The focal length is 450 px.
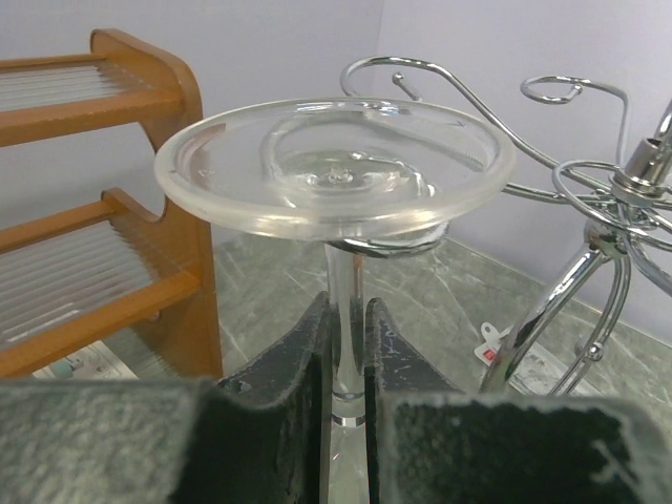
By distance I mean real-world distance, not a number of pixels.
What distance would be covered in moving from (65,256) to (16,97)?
0.177 metres

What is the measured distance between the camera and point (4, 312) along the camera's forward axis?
365 millimetres

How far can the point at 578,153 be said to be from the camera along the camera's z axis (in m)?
0.588

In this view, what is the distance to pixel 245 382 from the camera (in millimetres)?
82

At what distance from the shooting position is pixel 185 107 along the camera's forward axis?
0.261 meters

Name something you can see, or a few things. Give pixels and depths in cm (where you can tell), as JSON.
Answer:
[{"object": "chrome rack", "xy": [649, 163], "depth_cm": 14.0}, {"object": "clear wine glass", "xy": [335, 169]}]

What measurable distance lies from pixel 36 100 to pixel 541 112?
0.573m

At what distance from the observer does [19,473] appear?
0.106 feet

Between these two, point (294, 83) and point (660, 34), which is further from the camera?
point (294, 83)

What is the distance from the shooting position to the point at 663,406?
47.1 centimetres

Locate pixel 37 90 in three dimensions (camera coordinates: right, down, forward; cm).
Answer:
(-16.0, -8.7, 25.6)

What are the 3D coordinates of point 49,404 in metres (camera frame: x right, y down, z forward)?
(-0.021, 0.011, 0.036)

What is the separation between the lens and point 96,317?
0.301 m

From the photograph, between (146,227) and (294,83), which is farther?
(294,83)

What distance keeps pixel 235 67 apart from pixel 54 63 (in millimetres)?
276

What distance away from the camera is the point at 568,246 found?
2.115ft

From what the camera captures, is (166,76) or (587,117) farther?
(587,117)

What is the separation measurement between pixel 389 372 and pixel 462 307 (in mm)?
521
